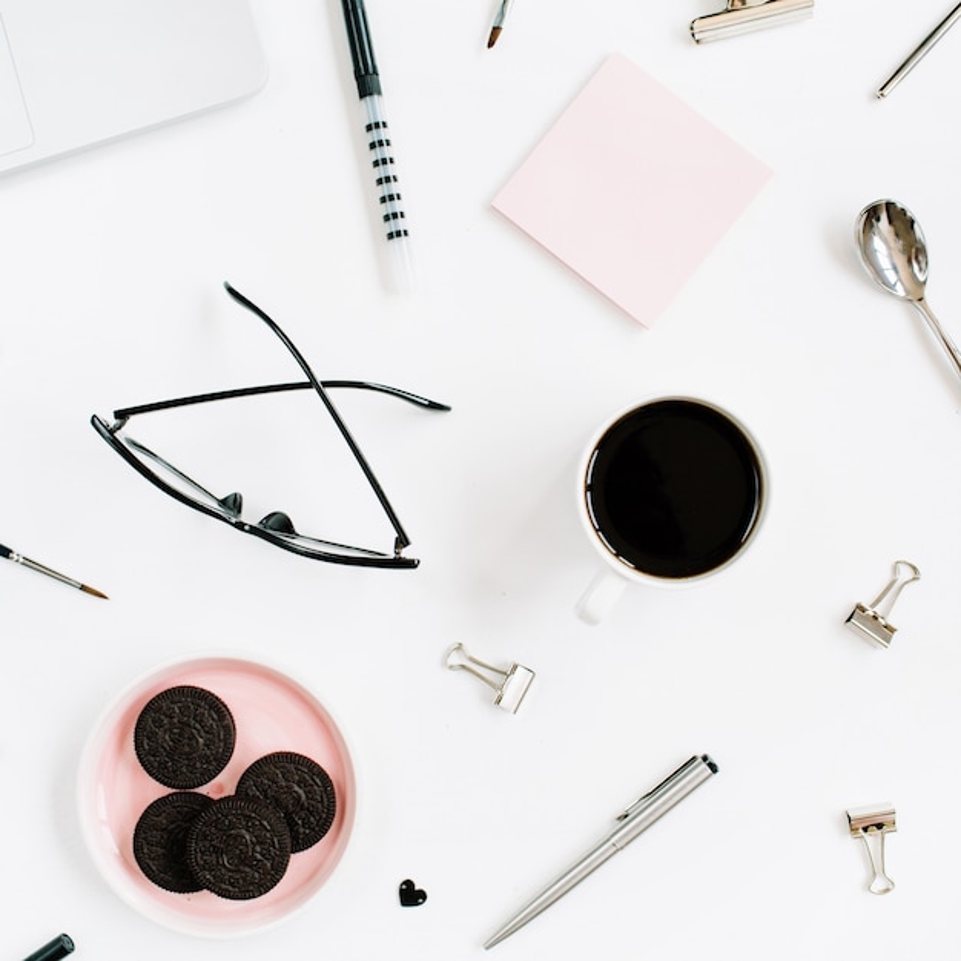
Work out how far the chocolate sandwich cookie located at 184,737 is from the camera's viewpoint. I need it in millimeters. 592 mm
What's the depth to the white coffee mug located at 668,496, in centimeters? 57.4 cm
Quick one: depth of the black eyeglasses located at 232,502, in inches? 23.4 in
